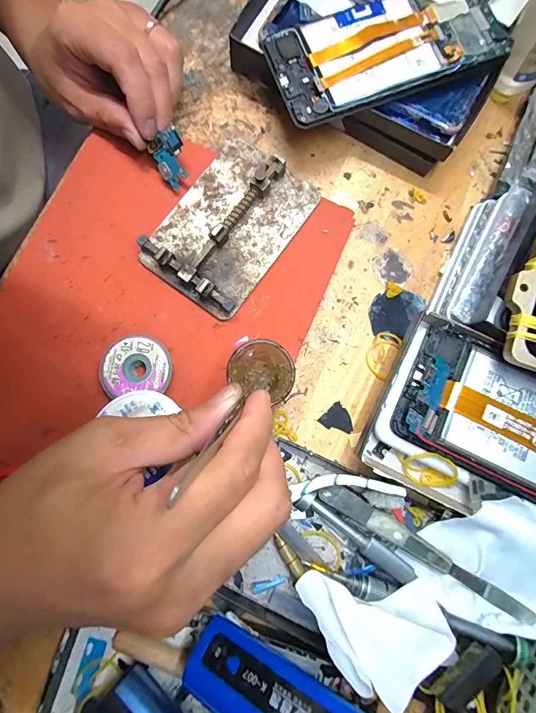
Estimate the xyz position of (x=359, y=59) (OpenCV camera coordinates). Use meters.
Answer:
(0.060, -0.197, 0.237)

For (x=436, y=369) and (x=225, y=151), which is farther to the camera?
(x=225, y=151)

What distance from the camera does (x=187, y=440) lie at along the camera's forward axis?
160 millimetres

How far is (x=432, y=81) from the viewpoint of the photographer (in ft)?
0.786

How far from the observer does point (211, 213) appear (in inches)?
10.08

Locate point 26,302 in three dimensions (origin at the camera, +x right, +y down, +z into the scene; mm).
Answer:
(-165, -38, 246)

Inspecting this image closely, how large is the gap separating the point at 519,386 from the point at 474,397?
0.027 metres

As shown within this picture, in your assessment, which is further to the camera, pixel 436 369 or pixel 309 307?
pixel 309 307

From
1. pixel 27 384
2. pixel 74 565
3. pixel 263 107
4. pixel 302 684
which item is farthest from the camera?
pixel 263 107

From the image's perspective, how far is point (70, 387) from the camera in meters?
0.242

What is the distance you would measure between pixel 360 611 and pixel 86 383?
21.4cm

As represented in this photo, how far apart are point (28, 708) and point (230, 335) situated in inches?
9.92

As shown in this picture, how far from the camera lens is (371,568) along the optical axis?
23.4cm

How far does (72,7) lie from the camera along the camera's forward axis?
0.211 meters

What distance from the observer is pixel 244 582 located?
234 millimetres

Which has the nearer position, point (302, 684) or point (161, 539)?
point (161, 539)

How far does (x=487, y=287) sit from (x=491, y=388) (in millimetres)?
62

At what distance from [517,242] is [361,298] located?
96 millimetres

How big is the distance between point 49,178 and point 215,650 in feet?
1.394

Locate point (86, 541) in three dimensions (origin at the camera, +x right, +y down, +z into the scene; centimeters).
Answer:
(-5.6, 5.7, 11.6)

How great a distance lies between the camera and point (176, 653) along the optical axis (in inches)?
8.71

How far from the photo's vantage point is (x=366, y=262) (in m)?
0.266

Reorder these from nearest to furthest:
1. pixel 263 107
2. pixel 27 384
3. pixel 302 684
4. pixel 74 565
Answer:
pixel 74 565, pixel 302 684, pixel 27 384, pixel 263 107
